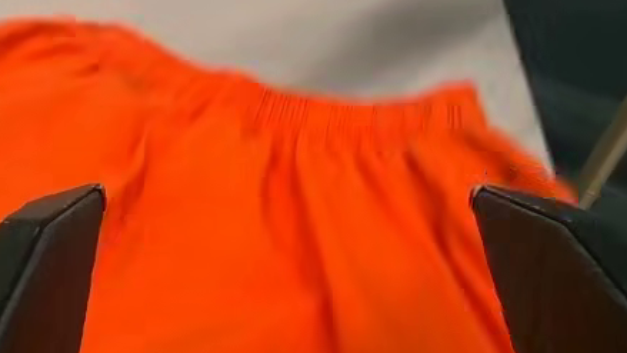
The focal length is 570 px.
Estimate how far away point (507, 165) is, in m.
0.238
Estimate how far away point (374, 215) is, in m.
0.234
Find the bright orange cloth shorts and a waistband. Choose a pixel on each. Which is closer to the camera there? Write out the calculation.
Bright orange cloth shorts: at (294, 320), depth ≈ 19.6 cm
Waistband: at (446, 109), depth ≈ 26.7 cm
Compare the depths: 19.6 < 26.7
Closer: bright orange cloth shorts
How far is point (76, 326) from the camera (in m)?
0.086
